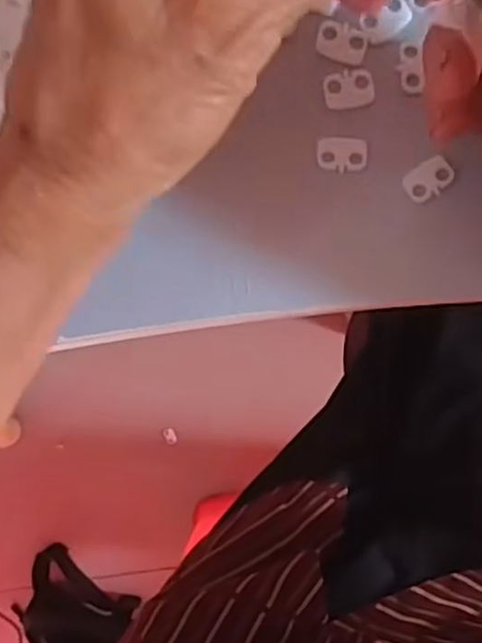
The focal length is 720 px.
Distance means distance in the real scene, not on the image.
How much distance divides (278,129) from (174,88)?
0.096m

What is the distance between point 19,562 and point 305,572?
0.769 metres

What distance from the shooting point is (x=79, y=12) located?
0.634 ft

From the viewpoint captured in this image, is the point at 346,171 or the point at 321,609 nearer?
the point at 346,171

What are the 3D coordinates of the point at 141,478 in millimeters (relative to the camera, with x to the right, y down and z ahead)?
(-135, 219, 1003)

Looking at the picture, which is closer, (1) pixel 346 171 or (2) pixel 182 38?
(2) pixel 182 38

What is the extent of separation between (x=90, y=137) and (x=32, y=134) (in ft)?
0.048

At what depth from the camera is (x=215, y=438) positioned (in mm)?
1006

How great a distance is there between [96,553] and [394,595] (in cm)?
71.9

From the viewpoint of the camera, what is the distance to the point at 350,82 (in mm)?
282

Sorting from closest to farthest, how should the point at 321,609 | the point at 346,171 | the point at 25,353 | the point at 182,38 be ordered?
the point at 182,38 → the point at 25,353 → the point at 346,171 → the point at 321,609

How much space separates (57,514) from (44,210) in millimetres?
891

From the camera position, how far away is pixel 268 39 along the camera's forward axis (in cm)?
19.8

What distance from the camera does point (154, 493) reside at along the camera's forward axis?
100.5cm

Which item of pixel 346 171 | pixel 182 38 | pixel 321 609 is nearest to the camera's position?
pixel 182 38

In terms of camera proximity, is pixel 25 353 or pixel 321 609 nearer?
pixel 25 353

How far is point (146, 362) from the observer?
987 millimetres

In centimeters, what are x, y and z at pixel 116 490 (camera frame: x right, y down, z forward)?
(-16.9, 23.7, 100.8)

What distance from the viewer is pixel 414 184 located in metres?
0.274

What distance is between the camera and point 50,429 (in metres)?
1.012

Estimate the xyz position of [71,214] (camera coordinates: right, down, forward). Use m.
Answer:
(-0.042, -0.025, 0.207)

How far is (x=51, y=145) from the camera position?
0.653 feet

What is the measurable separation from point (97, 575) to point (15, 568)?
0.364ft
